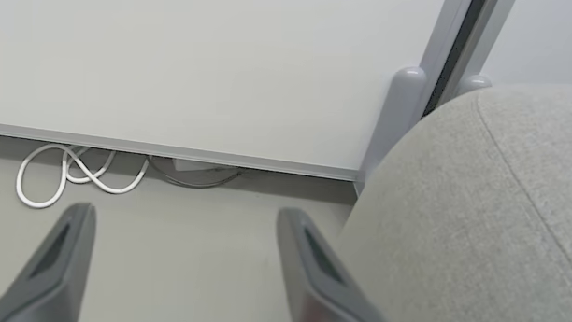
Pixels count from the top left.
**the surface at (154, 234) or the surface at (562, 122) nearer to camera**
surface at (562, 122)

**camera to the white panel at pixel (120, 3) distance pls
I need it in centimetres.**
54.1

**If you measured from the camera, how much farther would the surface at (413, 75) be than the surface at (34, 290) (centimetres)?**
53.8

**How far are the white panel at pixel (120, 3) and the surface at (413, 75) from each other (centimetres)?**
36.7

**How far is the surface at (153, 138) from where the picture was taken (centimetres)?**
65.1

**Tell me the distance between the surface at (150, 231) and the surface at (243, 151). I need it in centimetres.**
17.6

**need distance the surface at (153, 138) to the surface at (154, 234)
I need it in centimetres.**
14.2

